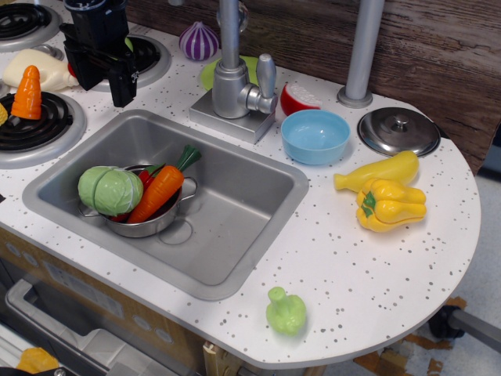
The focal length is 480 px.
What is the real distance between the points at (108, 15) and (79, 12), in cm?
3.2
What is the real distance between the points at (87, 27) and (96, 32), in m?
0.010
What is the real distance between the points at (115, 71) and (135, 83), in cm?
3.4
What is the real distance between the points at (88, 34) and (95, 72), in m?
0.080
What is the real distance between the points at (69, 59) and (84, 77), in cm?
2.6
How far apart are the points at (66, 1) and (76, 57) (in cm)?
7.2
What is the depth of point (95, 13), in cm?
45.4
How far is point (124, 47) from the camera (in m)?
0.483
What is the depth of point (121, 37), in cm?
49.4
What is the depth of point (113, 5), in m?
0.468
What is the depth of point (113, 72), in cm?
48.1
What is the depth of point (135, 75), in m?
0.488
